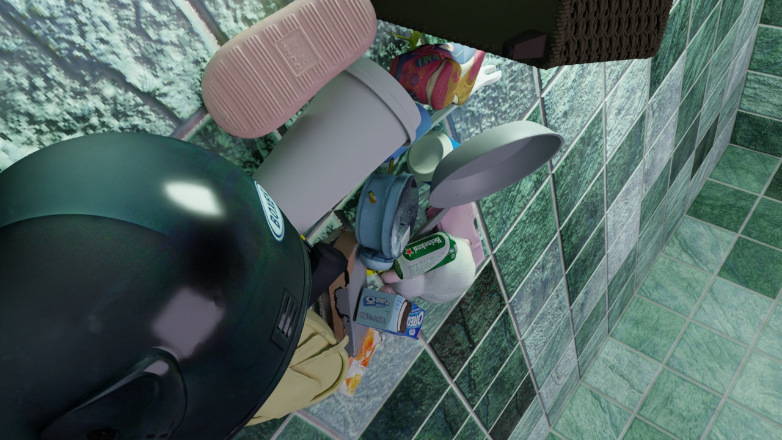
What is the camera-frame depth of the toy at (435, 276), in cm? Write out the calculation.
Opposite edges: (381, 274), (475, 273)
True size across the line of sight ≈ 16.3 cm
Size in the image = √((475 − 381)² + (274 − 273)²) = 94 px
Focal length ≈ 560 px
Depth = focal length × true size ÷ size in the image = 560 × 16.3 ÷ 94 = 97.1 cm
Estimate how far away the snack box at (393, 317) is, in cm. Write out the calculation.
Opposite edges: (357, 304), (423, 321)
True size across the line of sight ≈ 11.1 cm
Size in the image = √((423 − 357)² + (321 − 304)²) = 68 px
Depth = focal length × true size ÷ size in the image = 560 × 11.1 ÷ 68 = 91.4 cm
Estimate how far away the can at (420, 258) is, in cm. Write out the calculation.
Opposite edges: (392, 268), (455, 241)
True size across the line of sight ≈ 10.8 cm
Size in the image = √((455 − 392)² + (268 − 241)²) = 69 px
Depth = focal length × true size ÷ size in the image = 560 × 10.8 ÷ 69 = 87.7 cm
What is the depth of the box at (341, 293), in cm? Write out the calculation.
Opposite edges: (347, 230), (349, 357)
True size across the line of sight ≈ 18.8 cm
Size in the image = √((349 − 347)² + (357 − 230)²) = 127 px
Depth = focal length × true size ÷ size in the image = 560 × 18.8 ÷ 127 = 82.9 cm
